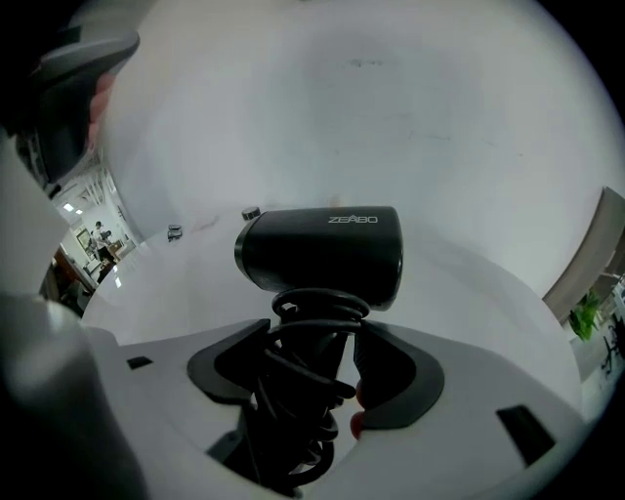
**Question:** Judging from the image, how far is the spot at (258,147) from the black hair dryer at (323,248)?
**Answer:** ~38.3 cm

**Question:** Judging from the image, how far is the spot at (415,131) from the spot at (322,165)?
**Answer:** ~20.8 cm

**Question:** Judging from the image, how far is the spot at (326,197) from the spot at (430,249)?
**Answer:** ~26.5 cm

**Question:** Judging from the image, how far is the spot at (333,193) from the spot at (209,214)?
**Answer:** ~54.8 cm

